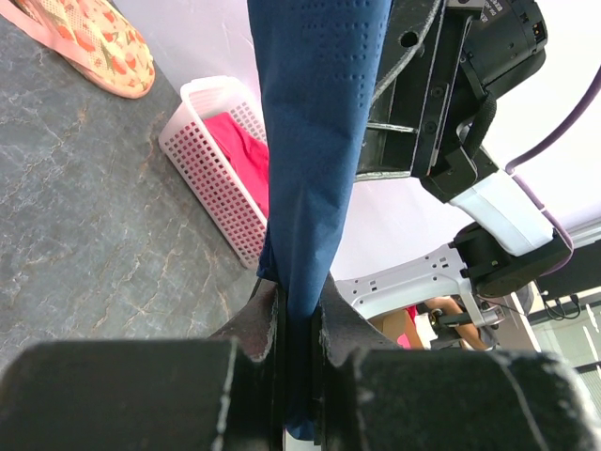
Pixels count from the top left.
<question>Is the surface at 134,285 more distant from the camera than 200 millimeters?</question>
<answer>Yes.</answer>
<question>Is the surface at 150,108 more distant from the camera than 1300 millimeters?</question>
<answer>No.</answer>
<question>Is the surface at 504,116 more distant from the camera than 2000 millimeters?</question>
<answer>No.</answer>
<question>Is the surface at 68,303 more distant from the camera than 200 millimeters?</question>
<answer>Yes.</answer>
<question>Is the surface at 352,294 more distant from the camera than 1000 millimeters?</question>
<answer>No.</answer>
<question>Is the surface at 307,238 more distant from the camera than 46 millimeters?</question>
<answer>Yes.</answer>
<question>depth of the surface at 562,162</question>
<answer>730 millimeters.</answer>
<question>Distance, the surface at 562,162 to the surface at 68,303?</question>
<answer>861 millimeters.</answer>
